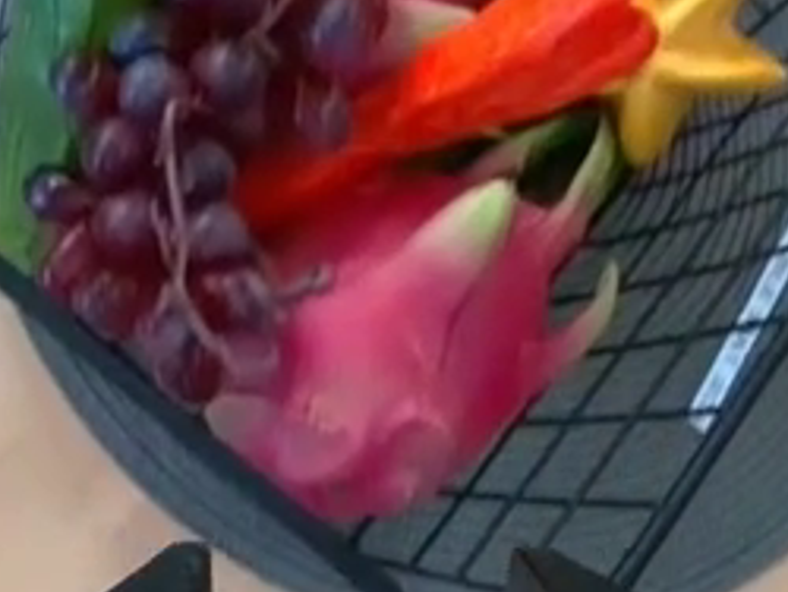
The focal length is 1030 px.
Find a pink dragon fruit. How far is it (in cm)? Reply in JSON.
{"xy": [420, 347], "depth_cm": 25.9}
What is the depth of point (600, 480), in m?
0.36
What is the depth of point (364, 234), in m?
0.27
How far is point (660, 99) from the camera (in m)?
0.32
